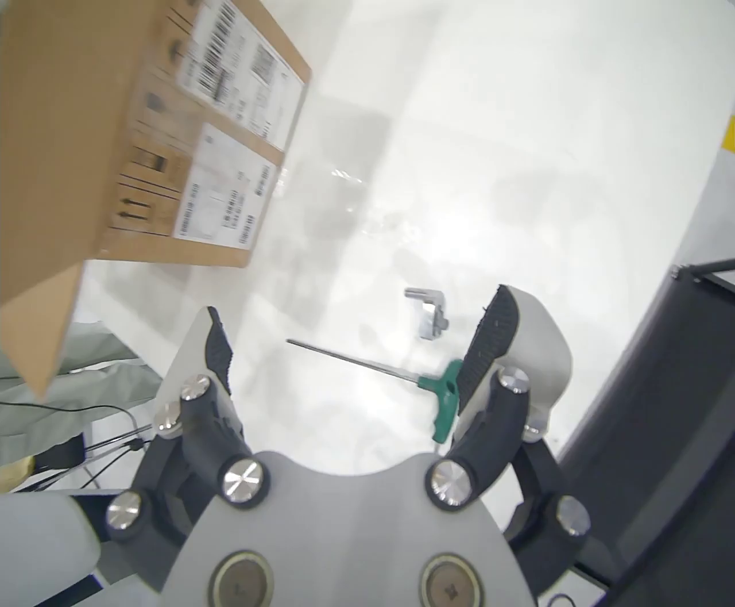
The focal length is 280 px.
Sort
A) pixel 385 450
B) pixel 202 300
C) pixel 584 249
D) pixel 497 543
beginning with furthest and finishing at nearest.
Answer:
1. pixel 202 300
2. pixel 385 450
3. pixel 584 249
4. pixel 497 543

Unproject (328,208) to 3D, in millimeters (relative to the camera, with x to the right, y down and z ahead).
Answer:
(-31, -85, 288)

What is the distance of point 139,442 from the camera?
4.056 feet

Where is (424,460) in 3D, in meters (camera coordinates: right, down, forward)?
(0.015, 0.039, 0.060)

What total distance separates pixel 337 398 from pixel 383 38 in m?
0.38

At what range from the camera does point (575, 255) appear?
207 millimetres

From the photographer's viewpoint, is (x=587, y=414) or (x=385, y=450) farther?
(x=385, y=450)

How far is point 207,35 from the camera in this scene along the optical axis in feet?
0.60

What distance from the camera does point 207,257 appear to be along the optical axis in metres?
0.27

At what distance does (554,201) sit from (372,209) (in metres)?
0.16

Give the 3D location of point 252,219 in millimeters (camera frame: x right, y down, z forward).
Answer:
(-117, -79, 302)

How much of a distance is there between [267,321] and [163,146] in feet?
0.64

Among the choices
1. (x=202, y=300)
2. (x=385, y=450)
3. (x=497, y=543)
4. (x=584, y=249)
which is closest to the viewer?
(x=497, y=543)

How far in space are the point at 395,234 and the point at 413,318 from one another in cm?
8.2

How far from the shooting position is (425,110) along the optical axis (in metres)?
0.26

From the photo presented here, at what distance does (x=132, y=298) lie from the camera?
41.9 cm

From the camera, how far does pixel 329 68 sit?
0.945 ft

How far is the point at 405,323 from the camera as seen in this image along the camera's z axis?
0.858 feet

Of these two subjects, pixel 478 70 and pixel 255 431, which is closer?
pixel 478 70

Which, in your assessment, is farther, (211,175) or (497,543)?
(211,175)

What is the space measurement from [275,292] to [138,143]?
0.18 m

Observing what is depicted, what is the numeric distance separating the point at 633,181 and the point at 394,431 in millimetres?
300

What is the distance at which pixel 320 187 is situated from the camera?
0.948 ft
